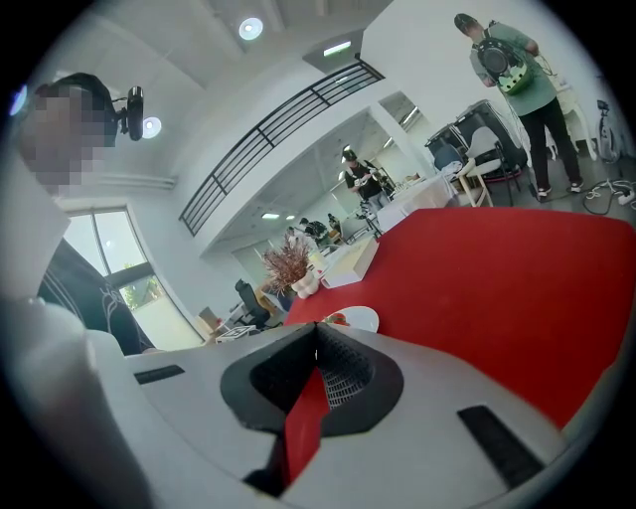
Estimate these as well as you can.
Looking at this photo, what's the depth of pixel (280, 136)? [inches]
The camera is 107.0 in from pixel (280, 136).

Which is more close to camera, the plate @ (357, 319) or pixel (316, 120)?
The plate @ (357, 319) is closer.

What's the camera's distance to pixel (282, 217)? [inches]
That's 220.5 in.

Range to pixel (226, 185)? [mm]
Around 2995 mm.

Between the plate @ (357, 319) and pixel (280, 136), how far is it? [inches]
Just about 145.1 in.

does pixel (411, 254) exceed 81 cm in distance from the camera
no

